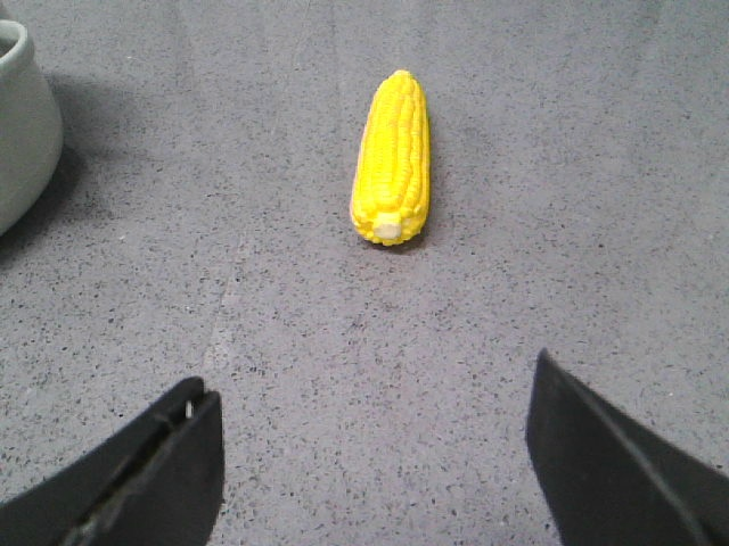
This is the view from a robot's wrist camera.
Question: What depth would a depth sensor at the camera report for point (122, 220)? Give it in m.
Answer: 0.392

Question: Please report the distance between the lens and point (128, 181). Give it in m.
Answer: 0.419

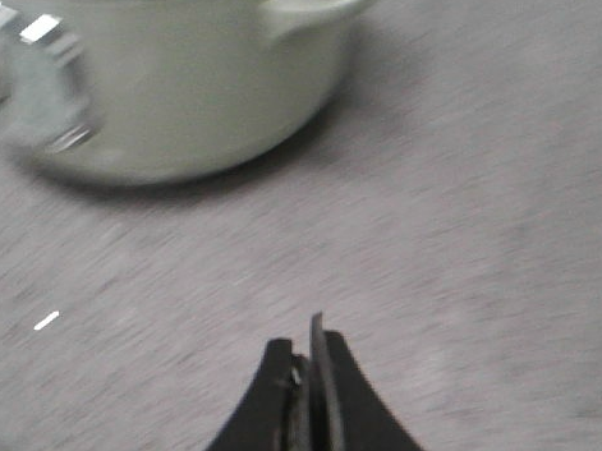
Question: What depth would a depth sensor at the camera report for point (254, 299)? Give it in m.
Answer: 0.342

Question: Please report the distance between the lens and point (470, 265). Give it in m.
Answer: 0.363

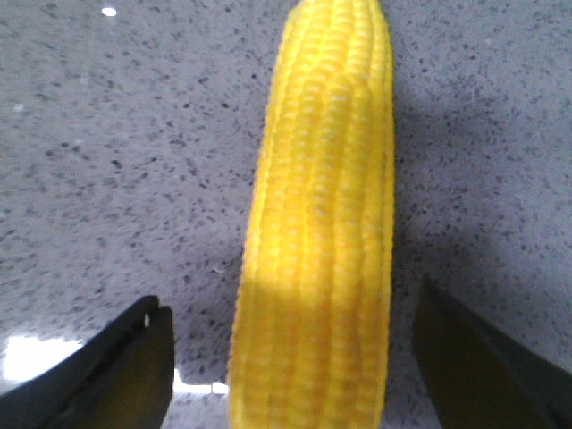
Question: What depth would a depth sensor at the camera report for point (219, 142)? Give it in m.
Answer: 0.186

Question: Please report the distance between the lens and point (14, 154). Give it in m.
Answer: 0.183

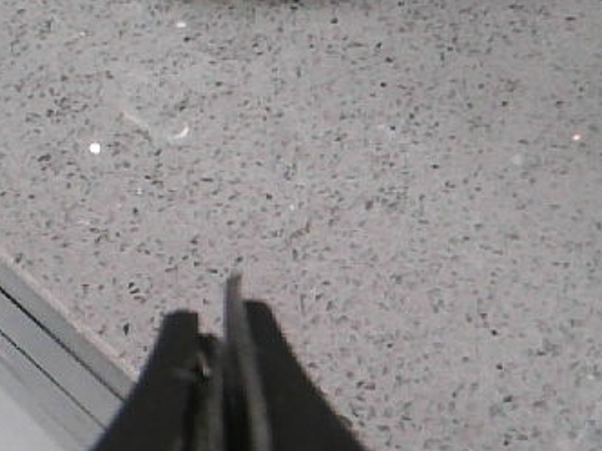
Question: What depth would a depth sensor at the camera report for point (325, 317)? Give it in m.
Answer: 0.289

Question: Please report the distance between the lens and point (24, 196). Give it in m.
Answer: 0.301

